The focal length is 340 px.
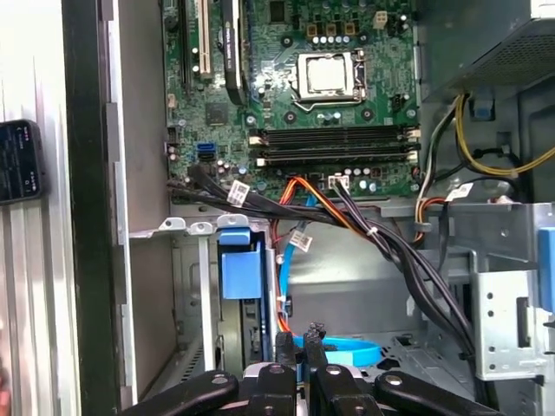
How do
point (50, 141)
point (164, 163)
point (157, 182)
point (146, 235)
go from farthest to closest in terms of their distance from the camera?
point (50, 141), point (164, 163), point (157, 182), point (146, 235)

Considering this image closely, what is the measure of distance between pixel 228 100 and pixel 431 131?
20.4 cm

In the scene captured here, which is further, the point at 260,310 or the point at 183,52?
the point at 183,52

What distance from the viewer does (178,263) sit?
0.346 meters

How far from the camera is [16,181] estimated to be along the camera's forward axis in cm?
33.5

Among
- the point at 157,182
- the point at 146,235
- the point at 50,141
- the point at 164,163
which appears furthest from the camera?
the point at 50,141

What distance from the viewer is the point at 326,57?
0.329 metres

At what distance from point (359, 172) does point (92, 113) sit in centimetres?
22.8

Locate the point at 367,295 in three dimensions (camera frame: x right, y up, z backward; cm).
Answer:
(9.2, -8.6, -35.2)

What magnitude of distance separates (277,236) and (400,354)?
163 millimetres

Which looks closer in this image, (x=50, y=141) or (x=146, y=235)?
(x=146, y=235)

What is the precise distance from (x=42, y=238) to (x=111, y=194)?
23.2 cm

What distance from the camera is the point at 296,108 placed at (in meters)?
0.333

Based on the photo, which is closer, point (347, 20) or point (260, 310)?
point (260, 310)

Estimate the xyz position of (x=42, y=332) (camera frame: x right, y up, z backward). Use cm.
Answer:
(-24.2, -12.4, -34.9)

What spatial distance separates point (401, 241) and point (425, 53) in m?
0.194

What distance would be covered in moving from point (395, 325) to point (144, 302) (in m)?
0.247

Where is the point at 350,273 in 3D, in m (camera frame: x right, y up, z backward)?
(0.075, -0.063, -0.352)

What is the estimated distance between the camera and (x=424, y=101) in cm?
34.3

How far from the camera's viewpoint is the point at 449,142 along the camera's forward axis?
1.120 ft

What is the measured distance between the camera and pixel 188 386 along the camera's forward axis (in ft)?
0.331

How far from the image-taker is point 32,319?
34.9cm

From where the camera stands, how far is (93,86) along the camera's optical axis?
0.175 metres
